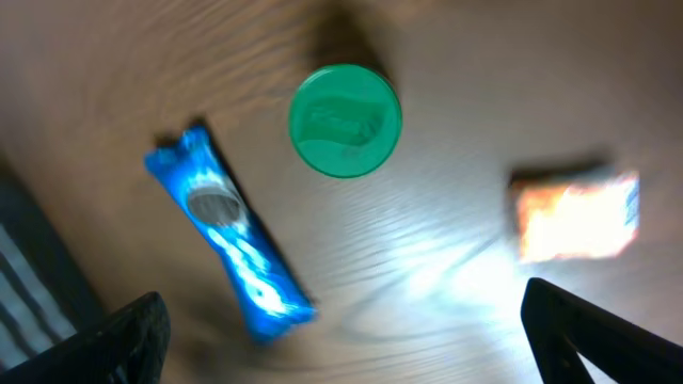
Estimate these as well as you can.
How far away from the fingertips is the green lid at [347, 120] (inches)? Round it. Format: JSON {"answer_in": 5}
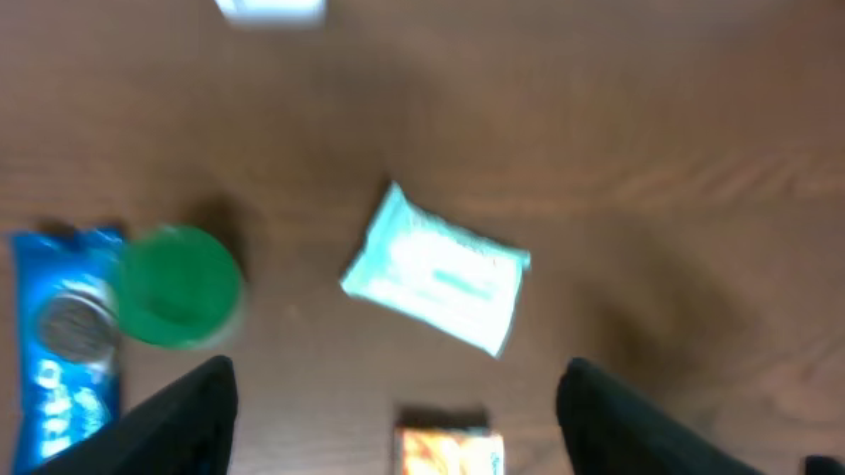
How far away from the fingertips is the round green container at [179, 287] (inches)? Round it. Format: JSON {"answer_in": 8}
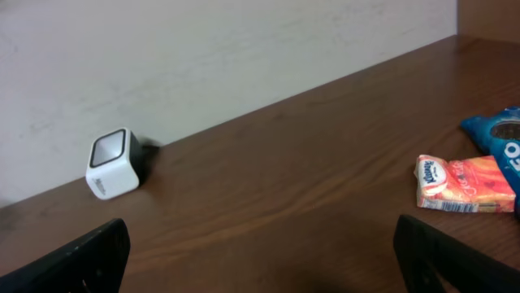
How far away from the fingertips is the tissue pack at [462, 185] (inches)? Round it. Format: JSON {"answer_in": 10}
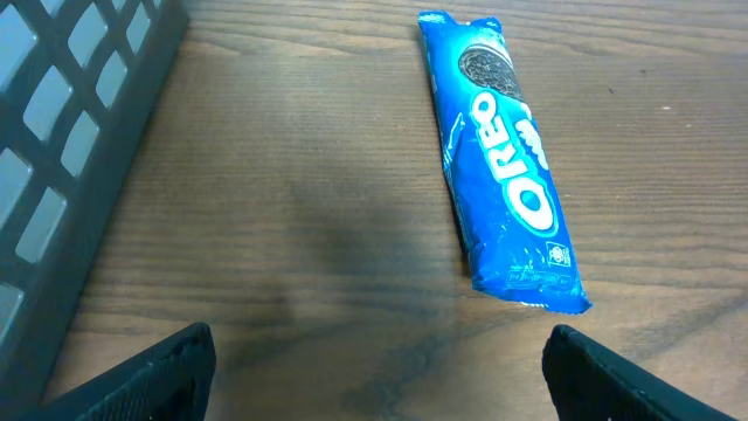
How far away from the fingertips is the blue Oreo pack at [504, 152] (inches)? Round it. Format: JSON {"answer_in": 5}
